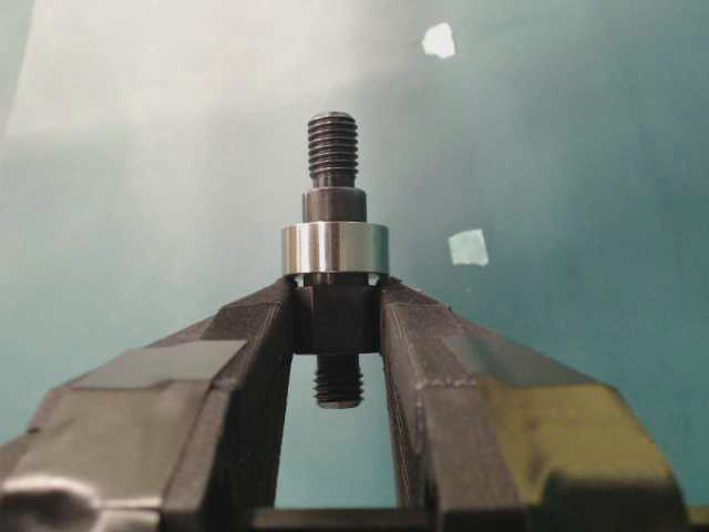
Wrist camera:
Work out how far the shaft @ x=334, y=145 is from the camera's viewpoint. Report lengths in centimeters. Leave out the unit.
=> 15.4
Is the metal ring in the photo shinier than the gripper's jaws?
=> Yes, it is shinier.
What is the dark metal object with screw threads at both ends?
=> A threaded shaft or stud
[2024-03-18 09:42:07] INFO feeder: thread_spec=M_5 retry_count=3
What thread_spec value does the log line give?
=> M_5
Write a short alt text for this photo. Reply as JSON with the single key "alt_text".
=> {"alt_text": "A gripper's two dark jaws holding a threaded metal shaft with a shiny ring around it, above a blue-green surface."}
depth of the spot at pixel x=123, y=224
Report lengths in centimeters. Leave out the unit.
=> 25.0
